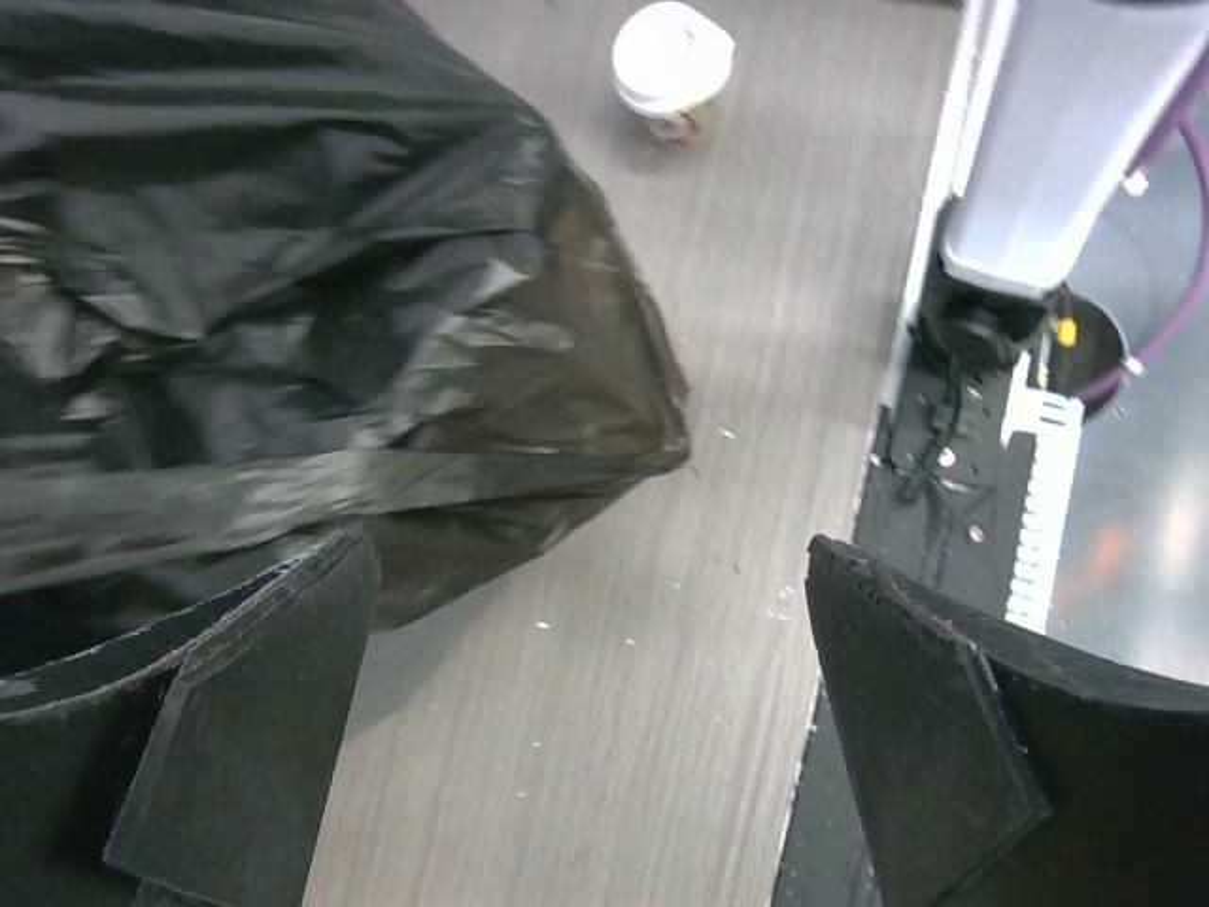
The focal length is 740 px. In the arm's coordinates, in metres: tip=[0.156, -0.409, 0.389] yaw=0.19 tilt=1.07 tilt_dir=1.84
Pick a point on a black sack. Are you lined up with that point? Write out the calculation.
Black sack: pixel (316, 282)
Where the gripper would land if lowered vertically: (671, 583)
Offset right in the image ≈ -0.096 m
Offset up in the image ≈ 0.089 m
Image right, in the arm's axes = (cos(yaw), sin(yaw)) = (cos(0.19), sin(0.19)) = (0.982, 0.189)
Image up, in the arm's axes = (-sin(yaw), cos(yaw)) = (-0.189, 0.982)
Move = offset right × image right + offset up × image up = -0.096 × (0.982, 0.189) + 0.089 × (-0.189, 0.982) = (-0.111, 0.069) m
Goal = tip + move = (0.156, -0.409) + (-0.111, 0.069) = (0.045, -0.340) m
Length of the move = √((-0.111)² + 0.069²) = 0.131 m
Lined up (within 0.02 m)? 0.131 ≥ 0.02, so no
